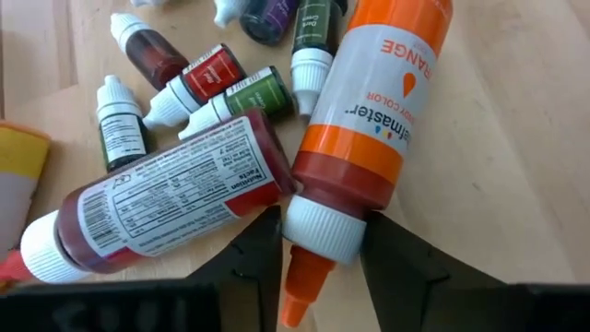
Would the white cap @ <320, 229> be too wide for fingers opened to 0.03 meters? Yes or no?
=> No.
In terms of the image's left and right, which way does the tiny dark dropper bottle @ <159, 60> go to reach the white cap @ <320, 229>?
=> Right.
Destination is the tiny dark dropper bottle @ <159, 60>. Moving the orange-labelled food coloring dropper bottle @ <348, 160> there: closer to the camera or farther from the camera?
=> Farther.
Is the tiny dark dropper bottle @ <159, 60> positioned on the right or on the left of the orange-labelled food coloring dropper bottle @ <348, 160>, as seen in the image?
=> Left.
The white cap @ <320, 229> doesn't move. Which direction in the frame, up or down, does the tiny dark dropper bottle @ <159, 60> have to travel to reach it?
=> Down.
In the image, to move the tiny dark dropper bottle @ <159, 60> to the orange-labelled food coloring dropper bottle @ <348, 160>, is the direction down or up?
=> Down.
